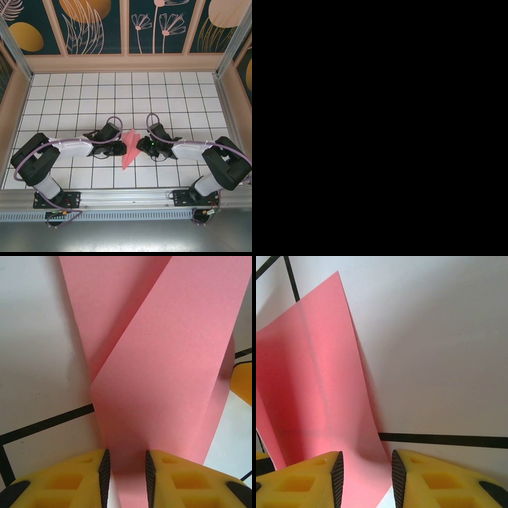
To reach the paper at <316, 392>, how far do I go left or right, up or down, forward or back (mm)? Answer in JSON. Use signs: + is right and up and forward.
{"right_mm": -28, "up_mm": 17, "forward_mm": 33}
